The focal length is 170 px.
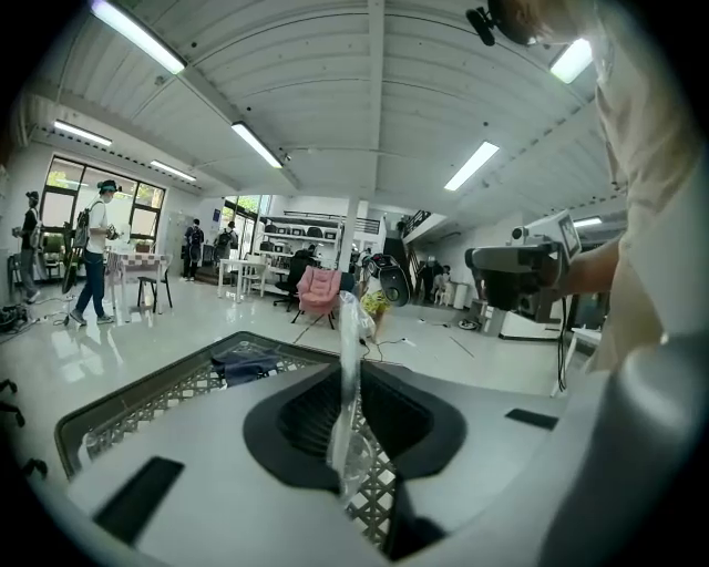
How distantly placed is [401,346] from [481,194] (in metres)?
3.228

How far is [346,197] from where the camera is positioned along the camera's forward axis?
3.756 m

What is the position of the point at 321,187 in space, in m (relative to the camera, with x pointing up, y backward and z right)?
(2.338, -3.724, -0.772)

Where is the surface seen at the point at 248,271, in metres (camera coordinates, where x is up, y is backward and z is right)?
(0.267, -3.586, -2.484)

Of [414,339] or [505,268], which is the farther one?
[414,339]

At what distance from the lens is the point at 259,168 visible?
297.6 cm

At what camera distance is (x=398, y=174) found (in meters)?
2.785

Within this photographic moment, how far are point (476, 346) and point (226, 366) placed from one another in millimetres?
3254

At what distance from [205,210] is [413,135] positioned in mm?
6331

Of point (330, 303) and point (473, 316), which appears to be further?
point (473, 316)

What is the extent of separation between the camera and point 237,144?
2.078 meters

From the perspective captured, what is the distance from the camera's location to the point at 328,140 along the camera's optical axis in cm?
209.7

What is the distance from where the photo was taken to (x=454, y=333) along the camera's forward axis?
9.443 feet

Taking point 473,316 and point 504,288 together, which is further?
point 473,316

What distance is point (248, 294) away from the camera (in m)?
3.427

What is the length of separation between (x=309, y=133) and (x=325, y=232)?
1923 millimetres

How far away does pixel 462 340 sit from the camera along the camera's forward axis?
255.0 centimetres
